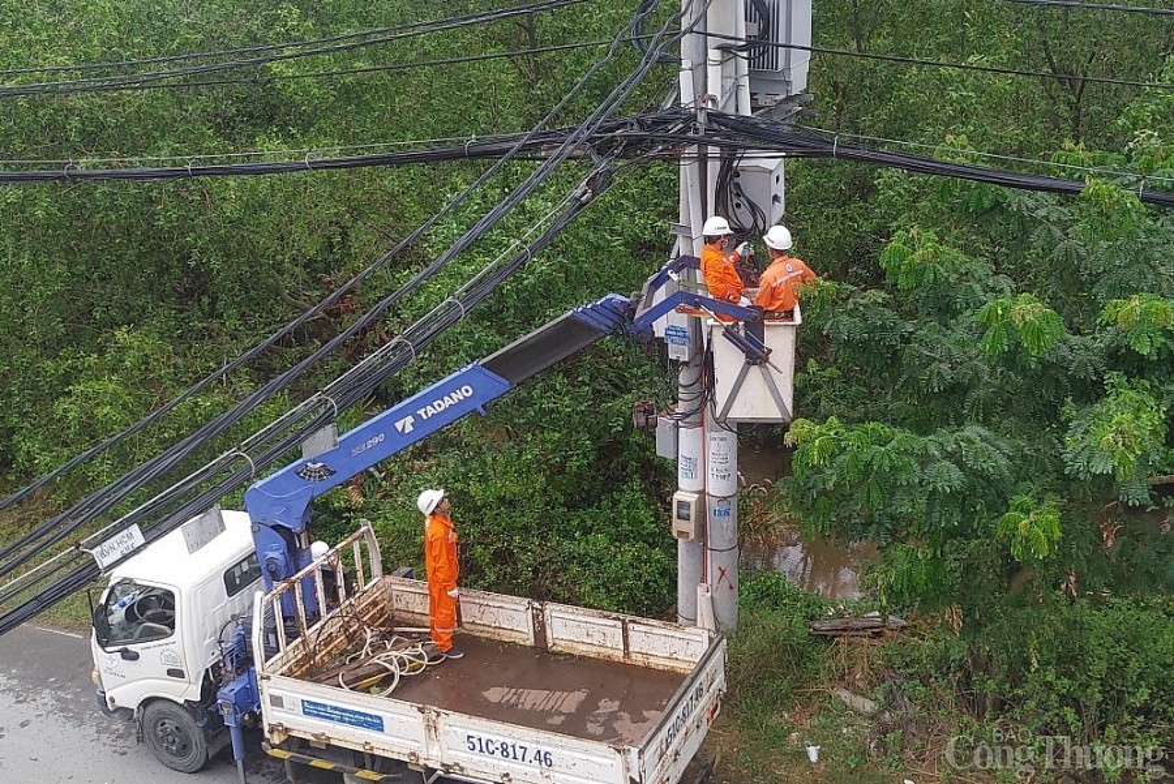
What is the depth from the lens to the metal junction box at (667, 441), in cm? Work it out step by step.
Opposite edges: (666, 417), (666, 459)
Physical size across the line of sight ≈ 35.9 cm
Size in pixels = 459 − 417 = 42 px
Focal length ≈ 1160 px
Distance from the camera = focal length × physical size ÷ size in pixels = 1160 × 35.9 ÷ 42 = 991.5 cm
